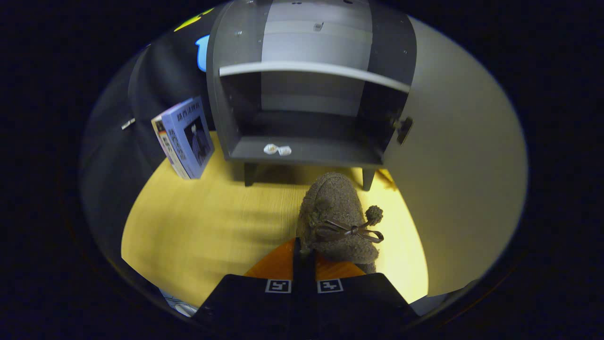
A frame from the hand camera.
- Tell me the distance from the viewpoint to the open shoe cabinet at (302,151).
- 32.0 centimeters
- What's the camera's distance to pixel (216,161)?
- 46.7 centimeters
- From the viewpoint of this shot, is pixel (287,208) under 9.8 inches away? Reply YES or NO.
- NO
